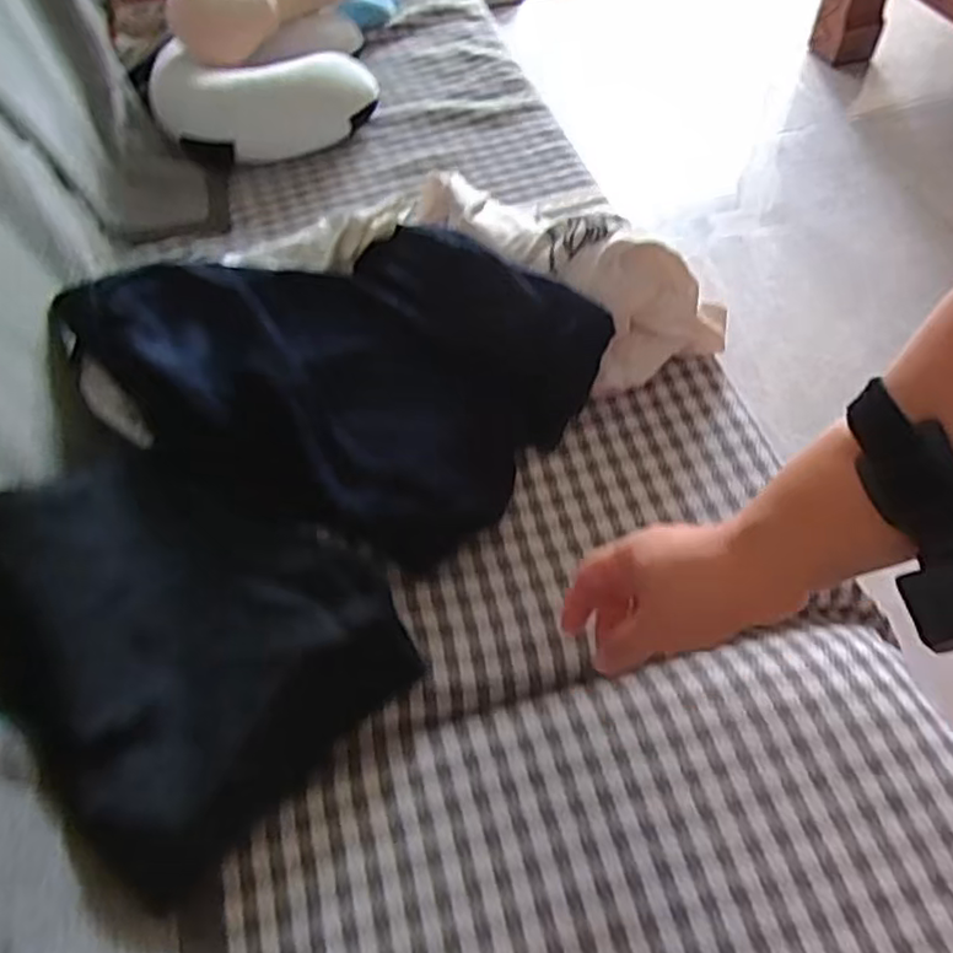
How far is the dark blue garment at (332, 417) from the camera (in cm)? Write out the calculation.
Edge pixels: (56, 296), (506, 509)
Actual size ≈ 41.1 cm
Apparent size = √((506 − 56)² + (509 − 296)²) = 498 px
Focal length ≈ 740 px
Depth = focal length × actual size / apparent size = 740 × 41.1 / 498 = 61.1 cm
